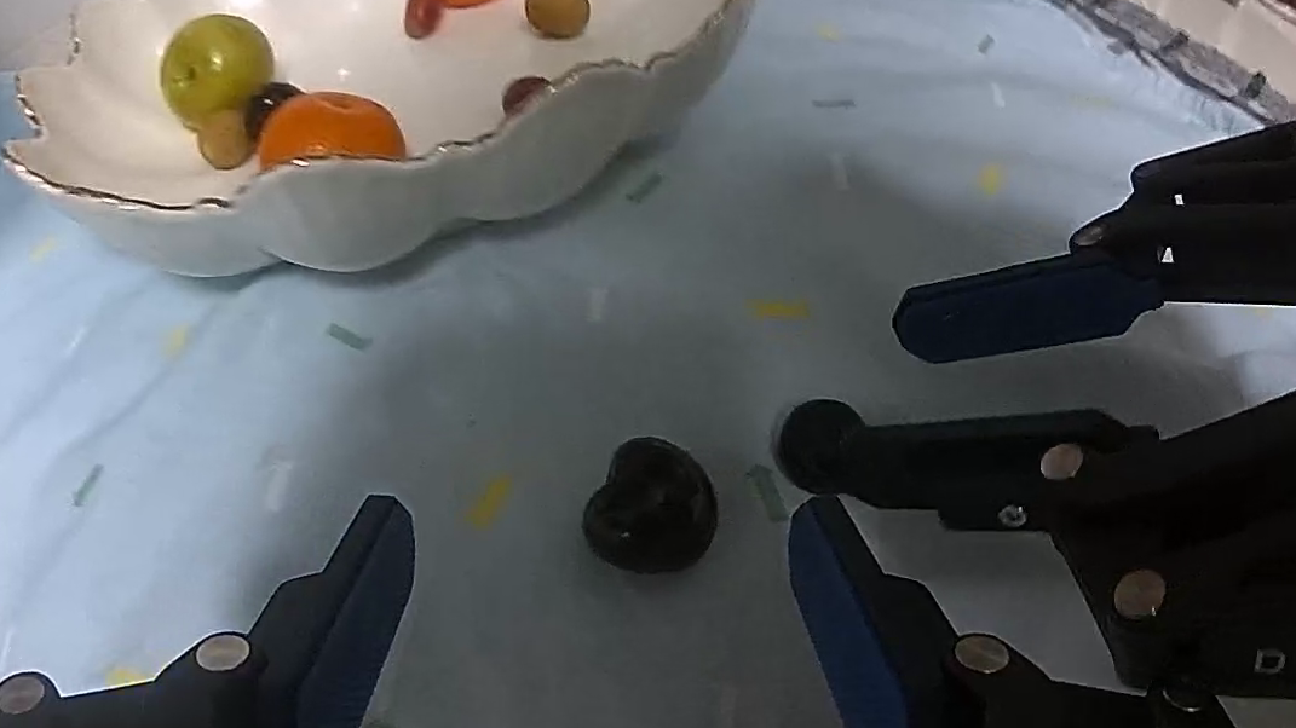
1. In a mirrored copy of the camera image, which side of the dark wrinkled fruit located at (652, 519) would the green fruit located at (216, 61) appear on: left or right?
Right
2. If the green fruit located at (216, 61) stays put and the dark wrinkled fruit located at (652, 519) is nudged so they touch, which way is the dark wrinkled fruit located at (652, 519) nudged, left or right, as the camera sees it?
Left
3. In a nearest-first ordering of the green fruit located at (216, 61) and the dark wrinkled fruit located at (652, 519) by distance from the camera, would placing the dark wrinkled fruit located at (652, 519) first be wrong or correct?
Correct
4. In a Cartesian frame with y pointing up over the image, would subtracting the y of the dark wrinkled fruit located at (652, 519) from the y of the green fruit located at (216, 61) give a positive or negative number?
Positive
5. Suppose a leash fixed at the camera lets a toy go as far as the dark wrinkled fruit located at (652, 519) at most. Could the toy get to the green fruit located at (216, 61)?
No
